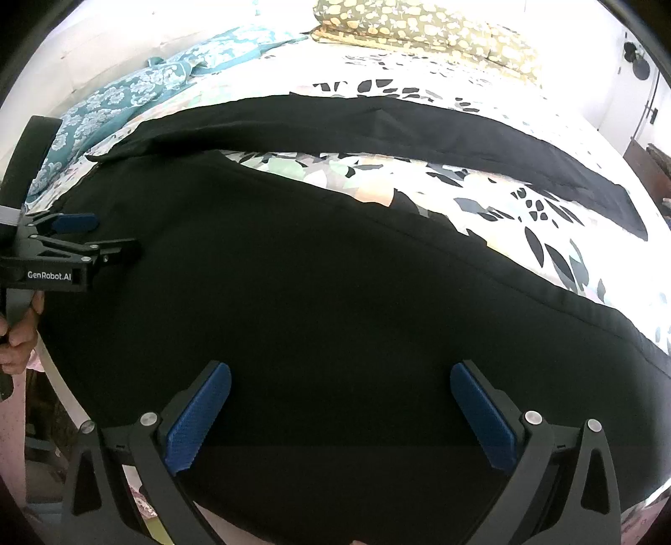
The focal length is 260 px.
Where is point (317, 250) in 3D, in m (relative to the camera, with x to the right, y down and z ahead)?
(-0.011, -0.020, 0.136)

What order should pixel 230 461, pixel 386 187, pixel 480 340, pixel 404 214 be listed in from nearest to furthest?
pixel 230 461 → pixel 480 340 → pixel 404 214 → pixel 386 187

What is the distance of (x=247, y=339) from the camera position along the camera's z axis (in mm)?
111

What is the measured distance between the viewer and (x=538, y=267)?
0.453 feet

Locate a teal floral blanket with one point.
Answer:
[139, 92]

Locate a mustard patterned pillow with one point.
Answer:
(419, 25)

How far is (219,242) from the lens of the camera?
140 millimetres

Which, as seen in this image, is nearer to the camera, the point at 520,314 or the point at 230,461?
the point at 230,461

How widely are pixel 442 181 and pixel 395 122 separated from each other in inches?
4.89

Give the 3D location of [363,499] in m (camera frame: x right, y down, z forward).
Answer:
(0.010, 0.083, 0.077)

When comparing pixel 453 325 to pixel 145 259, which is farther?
pixel 145 259

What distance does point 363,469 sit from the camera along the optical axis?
84mm

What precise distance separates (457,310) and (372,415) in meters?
0.06

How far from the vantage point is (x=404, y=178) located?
183 millimetres

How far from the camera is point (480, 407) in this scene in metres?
0.08

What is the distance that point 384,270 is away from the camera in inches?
5.06

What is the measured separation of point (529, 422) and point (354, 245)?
116 millimetres

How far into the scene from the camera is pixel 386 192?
171 millimetres

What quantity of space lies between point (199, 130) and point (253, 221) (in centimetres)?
15.5
